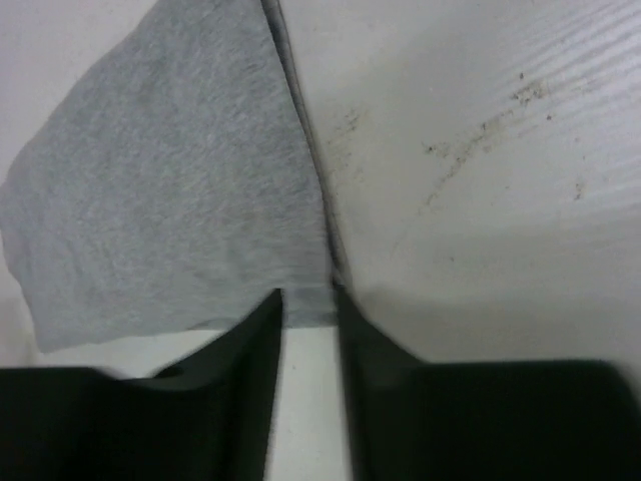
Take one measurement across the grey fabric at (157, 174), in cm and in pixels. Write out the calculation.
Actual size: about 19.9 cm
Edges: (142, 20), (173, 331)
Size in pixels = sqrt((173 - 142)^2 + (331 - 20)^2) = 313 px
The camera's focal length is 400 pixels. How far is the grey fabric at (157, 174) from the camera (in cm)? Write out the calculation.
Distance = focal length * actual size / size in pixels = 400 * 19.9 / 313 = 25.4 cm
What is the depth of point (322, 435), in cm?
20.5
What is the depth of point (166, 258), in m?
0.261
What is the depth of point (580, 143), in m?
0.118
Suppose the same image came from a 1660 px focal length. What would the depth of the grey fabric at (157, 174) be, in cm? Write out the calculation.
Distance = focal length * actual size / size in pixels = 1660 * 19.9 / 313 = 105.5 cm
